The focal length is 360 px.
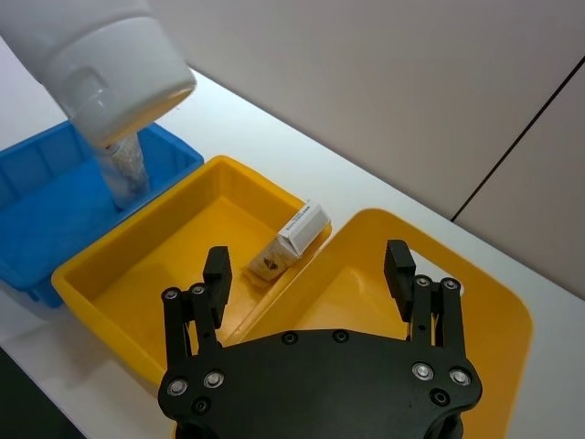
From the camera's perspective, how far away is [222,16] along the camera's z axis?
58.3cm

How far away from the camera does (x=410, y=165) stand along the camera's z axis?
0.538m

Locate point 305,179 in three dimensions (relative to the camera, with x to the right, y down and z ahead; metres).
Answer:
(0.018, -0.060, 0.552)

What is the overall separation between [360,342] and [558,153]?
41.0 cm

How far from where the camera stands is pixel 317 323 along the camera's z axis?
16.27 inches

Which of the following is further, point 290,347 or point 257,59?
point 257,59

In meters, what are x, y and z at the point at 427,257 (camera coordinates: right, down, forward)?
(0.138, 0.040, 0.371)

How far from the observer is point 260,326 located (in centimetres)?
30.8

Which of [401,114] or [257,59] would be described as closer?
[401,114]

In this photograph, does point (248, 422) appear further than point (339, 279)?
No

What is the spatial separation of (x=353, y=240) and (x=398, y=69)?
0.233m

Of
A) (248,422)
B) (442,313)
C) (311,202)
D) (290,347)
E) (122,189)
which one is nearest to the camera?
(248,422)

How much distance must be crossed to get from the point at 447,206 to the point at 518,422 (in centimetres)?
28.6

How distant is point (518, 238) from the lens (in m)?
0.497

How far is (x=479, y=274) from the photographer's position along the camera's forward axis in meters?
0.344

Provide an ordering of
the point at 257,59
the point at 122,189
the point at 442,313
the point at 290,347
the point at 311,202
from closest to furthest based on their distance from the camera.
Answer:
the point at 290,347
the point at 442,313
the point at 311,202
the point at 122,189
the point at 257,59

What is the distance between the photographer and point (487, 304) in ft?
1.176

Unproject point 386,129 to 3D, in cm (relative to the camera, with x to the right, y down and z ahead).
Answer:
(13.5, -13.0, 52.4)

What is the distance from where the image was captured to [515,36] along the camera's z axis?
0.360m

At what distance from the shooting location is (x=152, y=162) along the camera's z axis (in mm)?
508

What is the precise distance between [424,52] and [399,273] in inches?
14.15

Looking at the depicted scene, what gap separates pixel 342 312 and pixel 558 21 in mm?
362

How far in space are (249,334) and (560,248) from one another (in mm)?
426
